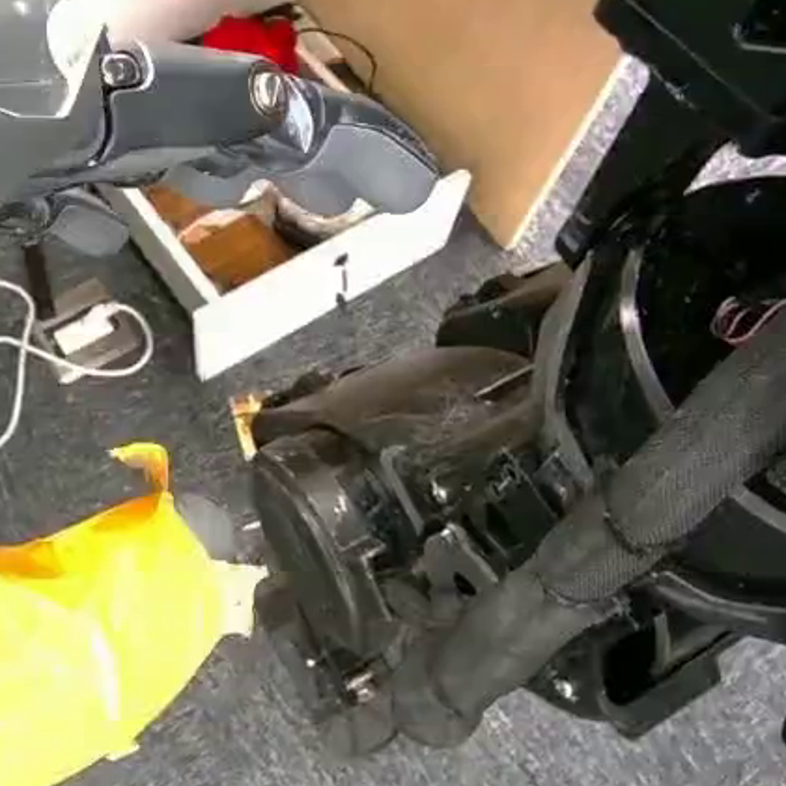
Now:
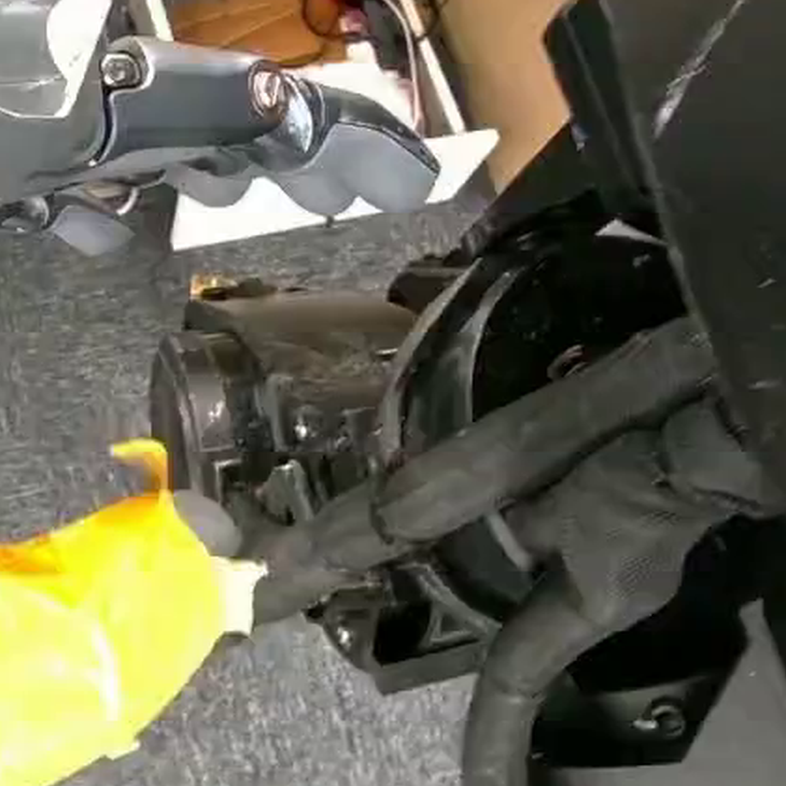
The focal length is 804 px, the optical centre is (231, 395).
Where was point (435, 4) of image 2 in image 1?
[363, 82]
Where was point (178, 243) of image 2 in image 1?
[205, 373]
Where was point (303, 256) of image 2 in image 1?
[328, 344]
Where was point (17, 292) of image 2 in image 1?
[68, 469]
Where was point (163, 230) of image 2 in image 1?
[188, 366]
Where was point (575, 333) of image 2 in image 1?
[727, 284]
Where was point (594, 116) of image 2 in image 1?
[687, 67]
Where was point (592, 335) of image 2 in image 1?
[747, 279]
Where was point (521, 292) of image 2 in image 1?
[658, 263]
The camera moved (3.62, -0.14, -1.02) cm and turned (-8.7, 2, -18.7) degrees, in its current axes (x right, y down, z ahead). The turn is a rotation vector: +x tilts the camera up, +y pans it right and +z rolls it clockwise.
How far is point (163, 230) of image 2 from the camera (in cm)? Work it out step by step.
Same point in image 1: (188, 366)
Lens distortion: small
Without the rotation = (188, 366) rotated by (8.7, -2, 18.7) degrees = (191, 227)
Disparity in x = 191 - 163 = 28 px
Pixels from centre = 191 - 231 = -40 px
Depth = (focal length * move right - pixels from centre * move ahead) / disparity = (804 * 3.62 - (-40) * (-1.02)) / 28 = (2910.48 - 40.8) / 28 = 2869.68 / 28 = 102.5 cm
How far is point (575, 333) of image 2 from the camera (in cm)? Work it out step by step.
Same point in image 1: (727, 284)
Lens distortion: small
Without the rotation = (727, 284) rotated by (8.7, -2, 18.7) degrees = (726, 325)
Disparity in x = 726 - 575 = 151 px
Pixels from centre = 726 - 231 = 495 px
Depth = (focal length * move right - pixels from centre * move ahead) / disparity = (804 * 3.62 - 495 * (-1.02)) / 151 = (2910.48 - (-504.9)) / 151 = 3415.38 / 151 = 22.6 cm
